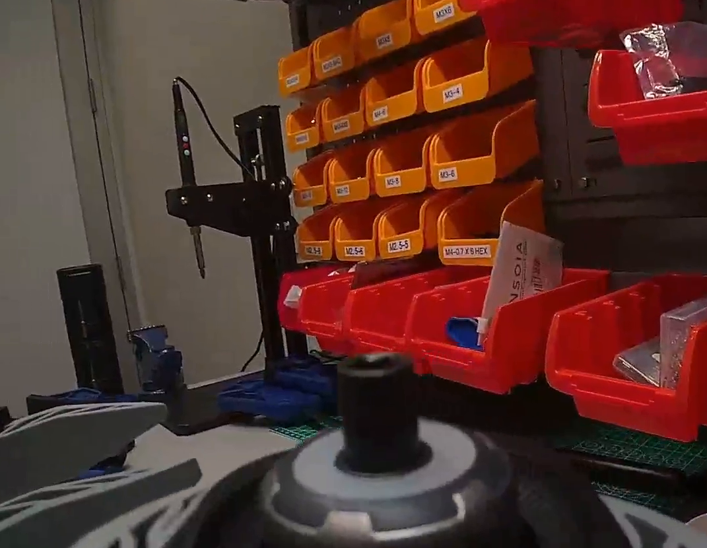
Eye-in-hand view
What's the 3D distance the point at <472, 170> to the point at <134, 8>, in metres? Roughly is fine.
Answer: 1.6
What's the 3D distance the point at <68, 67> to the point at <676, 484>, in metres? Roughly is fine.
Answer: 2.4
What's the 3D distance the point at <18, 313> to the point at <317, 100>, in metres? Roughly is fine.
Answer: 1.8
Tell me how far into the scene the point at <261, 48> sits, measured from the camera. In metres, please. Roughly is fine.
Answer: 1.3
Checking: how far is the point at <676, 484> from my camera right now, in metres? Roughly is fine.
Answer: 0.4
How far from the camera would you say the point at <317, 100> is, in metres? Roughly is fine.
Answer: 0.9
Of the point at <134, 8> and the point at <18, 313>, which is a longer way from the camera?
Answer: point at <18, 313>
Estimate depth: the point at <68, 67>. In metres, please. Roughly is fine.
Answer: 2.3
